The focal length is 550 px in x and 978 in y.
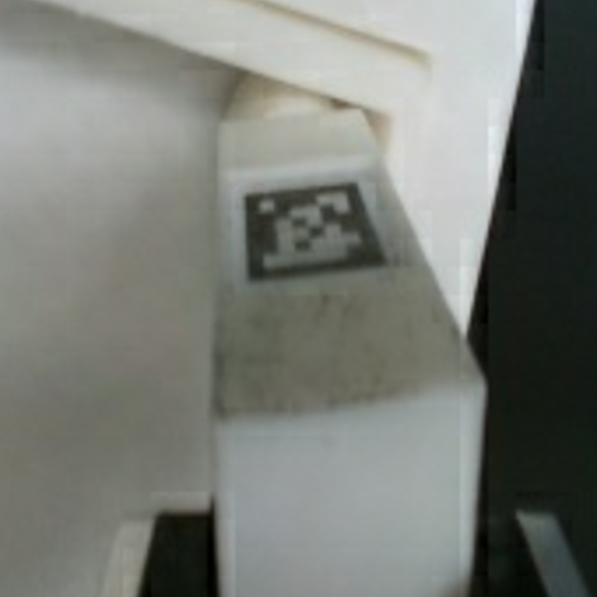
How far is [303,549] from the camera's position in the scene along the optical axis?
0.06 m

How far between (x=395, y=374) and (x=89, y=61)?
103 millimetres

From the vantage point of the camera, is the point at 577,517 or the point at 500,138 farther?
the point at 577,517

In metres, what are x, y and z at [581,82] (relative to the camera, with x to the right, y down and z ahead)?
(0.078, -0.034, 0.153)

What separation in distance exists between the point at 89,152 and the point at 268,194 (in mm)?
74

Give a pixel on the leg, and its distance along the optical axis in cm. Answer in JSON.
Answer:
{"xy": [338, 331], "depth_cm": 6.7}

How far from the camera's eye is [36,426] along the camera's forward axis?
0.524 feet

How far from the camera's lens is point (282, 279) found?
0.07 metres

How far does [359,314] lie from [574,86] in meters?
0.11

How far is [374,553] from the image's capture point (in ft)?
0.21

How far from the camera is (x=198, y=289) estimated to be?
0.505 feet

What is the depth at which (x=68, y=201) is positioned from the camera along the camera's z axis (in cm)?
14.4

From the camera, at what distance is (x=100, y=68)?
13.6 cm

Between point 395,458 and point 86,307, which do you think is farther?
point 86,307

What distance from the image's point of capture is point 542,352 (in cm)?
17.5

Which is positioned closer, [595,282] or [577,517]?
[595,282]

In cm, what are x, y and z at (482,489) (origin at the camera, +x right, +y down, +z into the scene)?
(6.1, 3.6, 18.6)
